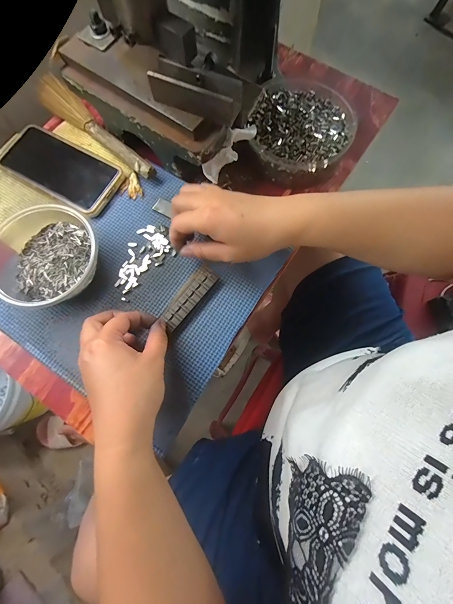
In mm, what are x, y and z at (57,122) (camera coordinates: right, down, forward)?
(-248, -263, 409)

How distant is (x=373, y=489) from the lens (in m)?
0.168

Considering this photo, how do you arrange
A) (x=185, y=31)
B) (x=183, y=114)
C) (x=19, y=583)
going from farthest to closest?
1. (x=19, y=583)
2. (x=183, y=114)
3. (x=185, y=31)

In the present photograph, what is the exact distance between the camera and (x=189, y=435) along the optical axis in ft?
3.112

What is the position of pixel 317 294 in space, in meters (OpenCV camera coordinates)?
(0.171, -0.014, 0.524)

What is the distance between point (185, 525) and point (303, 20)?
1.035 m

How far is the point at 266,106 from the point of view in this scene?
1.181 ft

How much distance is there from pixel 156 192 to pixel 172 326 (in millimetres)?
179

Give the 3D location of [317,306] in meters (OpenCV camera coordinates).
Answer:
(0.175, 0.008, 0.536)

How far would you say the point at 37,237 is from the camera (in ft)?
1.066

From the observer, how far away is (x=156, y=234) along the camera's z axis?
1.119 ft

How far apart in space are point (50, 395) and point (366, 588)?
316mm

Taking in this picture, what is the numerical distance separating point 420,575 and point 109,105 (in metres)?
0.465

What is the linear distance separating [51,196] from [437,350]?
0.432 m

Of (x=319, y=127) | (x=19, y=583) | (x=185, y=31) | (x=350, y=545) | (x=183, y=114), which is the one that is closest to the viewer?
(x=350, y=545)

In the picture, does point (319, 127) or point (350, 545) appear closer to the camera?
point (350, 545)

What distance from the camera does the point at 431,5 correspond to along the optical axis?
1.758 metres

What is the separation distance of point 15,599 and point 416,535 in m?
0.976

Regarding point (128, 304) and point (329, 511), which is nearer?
point (329, 511)

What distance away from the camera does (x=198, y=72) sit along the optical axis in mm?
274

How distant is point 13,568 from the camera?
27.02 inches

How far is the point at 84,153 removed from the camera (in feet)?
1.199

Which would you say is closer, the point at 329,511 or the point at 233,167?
the point at 329,511
